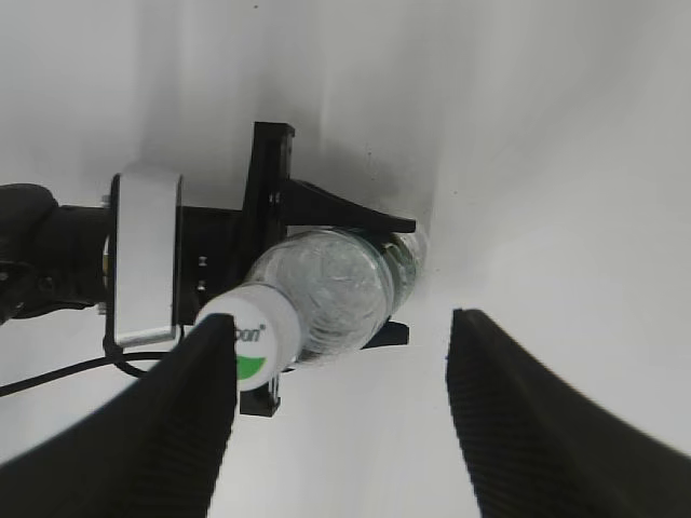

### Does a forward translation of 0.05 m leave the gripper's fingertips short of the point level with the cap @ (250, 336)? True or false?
False.

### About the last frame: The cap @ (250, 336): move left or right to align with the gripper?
Right.

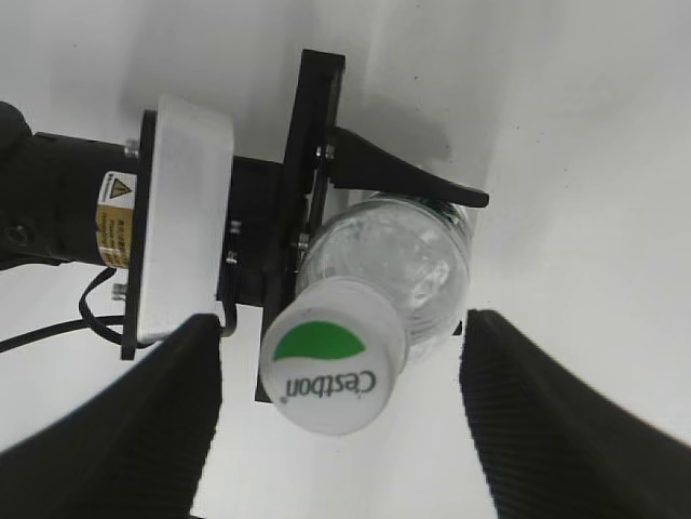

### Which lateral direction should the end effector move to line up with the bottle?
Right.

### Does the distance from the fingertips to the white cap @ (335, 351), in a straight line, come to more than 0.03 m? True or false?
False.

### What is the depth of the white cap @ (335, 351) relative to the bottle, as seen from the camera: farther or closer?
Closer.

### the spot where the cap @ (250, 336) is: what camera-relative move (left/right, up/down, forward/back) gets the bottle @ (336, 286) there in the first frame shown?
Left by 0.023 m, down by 0.009 m, back by 0.062 m.

